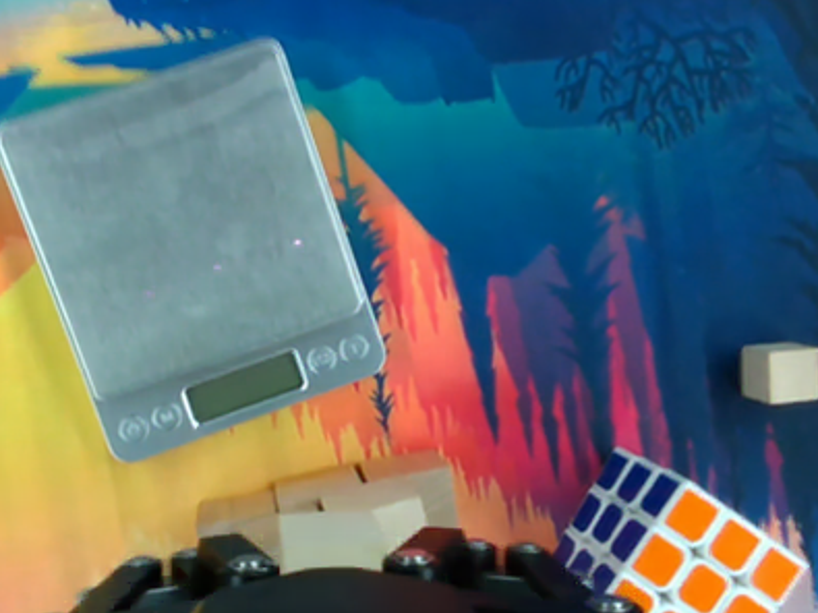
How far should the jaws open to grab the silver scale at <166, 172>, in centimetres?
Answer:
Approximately 10.4 cm.
